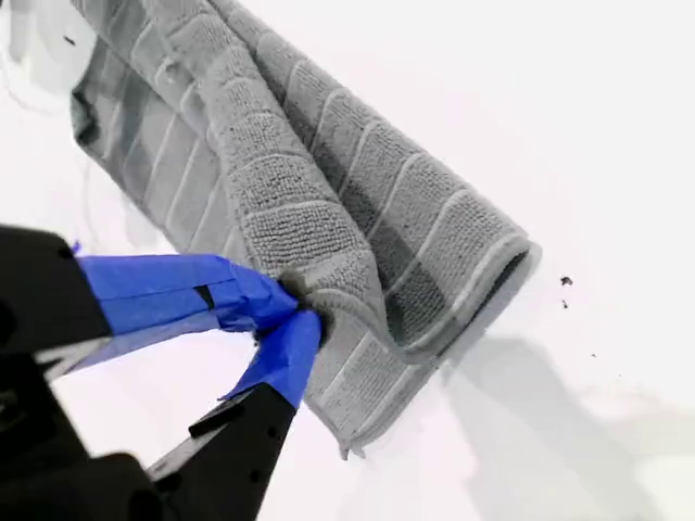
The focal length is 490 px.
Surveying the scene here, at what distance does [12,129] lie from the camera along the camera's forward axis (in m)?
0.450

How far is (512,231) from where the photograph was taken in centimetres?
16.7

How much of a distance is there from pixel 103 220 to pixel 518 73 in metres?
0.315

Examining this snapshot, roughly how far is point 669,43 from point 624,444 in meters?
0.136

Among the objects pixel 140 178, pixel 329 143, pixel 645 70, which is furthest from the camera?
pixel 140 178

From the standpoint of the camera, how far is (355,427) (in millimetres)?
228

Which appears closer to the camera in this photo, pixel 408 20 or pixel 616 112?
pixel 616 112

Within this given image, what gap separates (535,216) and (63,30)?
0.382 meters

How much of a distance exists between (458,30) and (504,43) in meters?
0.020

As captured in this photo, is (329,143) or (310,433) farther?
(310,433)

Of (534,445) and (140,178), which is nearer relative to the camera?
(534,445)

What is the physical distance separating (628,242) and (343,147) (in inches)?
4.39

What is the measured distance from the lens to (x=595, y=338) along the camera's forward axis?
178mm

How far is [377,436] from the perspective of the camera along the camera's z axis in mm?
232

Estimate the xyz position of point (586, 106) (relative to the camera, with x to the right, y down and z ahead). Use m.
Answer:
(0.082, -0.054, 0.172)

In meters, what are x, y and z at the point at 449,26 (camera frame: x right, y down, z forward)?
(0.039, -0.093, 0.197)

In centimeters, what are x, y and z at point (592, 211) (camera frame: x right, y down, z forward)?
(8.5, -1.8, 17.5)

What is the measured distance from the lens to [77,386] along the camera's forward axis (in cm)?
41.2

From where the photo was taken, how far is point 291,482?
10.53 inches

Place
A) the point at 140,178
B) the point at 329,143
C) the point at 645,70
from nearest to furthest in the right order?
the point at 645,70 < the point at 329,143 < the point at 140,178

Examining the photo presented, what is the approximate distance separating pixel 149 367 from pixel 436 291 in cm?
24.5

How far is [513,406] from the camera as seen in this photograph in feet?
0.644

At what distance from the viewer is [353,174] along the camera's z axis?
0.660ft
